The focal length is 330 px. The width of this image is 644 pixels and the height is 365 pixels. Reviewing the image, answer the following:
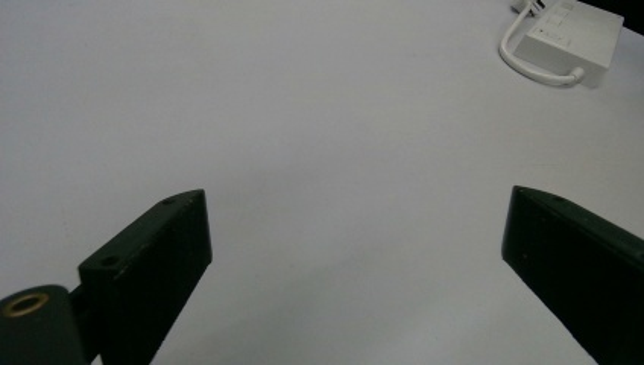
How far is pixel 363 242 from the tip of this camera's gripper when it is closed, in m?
0.069

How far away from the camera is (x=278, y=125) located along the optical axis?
22.9 centimetres

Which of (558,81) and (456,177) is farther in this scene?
(558,81)

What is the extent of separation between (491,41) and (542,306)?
12.89 inches

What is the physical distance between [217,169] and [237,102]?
0.066 meters

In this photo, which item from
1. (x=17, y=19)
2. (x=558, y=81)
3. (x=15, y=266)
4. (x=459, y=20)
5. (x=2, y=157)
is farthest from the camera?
(x=459, y=20)

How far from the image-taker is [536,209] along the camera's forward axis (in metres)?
0.082

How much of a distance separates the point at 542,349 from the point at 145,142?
0.240 metres

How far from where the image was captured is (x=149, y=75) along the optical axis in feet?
0.801

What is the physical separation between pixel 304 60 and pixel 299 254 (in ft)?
0.629

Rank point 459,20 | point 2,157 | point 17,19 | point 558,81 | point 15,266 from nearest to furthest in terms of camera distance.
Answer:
point 15,266 < point 2,157 < point 17,19 < point 558,81 < point 459,20

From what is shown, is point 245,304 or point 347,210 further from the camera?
point 347,210

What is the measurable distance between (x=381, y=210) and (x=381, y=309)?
2.30 inches

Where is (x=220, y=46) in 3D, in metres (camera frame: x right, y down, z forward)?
(-0.088, -0.119, 0.286)

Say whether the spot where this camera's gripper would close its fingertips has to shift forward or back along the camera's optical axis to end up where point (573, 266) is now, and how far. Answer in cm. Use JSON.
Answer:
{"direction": "back", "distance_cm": 4.2}

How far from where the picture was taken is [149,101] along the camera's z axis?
0.226 metres

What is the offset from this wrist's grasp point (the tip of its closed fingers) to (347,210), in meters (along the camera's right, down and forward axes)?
(0.005, 0.009, 0.076)

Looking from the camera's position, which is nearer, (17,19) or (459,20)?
(17,19)

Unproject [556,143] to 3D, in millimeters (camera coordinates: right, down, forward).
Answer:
(191, -32, 267)

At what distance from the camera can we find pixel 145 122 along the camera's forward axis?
21.1 cm

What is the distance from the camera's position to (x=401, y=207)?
0.646ft

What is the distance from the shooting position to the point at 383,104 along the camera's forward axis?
0.869ft

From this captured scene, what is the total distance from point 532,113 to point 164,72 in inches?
12.25

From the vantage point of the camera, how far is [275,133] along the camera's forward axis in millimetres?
223

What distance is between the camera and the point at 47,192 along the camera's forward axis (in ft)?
0.552

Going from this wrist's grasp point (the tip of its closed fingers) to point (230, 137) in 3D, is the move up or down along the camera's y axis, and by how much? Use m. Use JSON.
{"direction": "up", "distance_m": 0.037}

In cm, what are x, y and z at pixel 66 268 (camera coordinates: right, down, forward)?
(-11.4, 3.8, 14.5)
